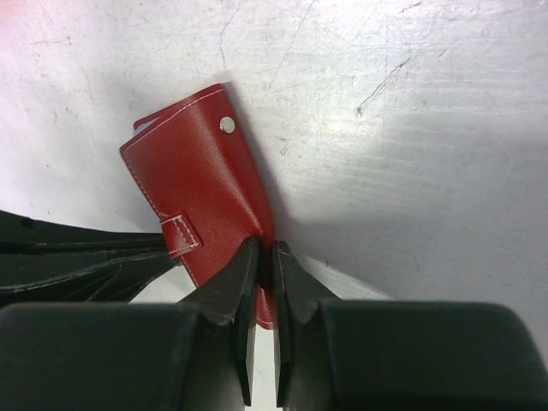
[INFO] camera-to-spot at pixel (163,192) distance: 16 cm
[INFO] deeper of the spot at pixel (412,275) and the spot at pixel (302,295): the spot at pixel (412,275)
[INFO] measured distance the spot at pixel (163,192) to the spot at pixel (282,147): 7 cm
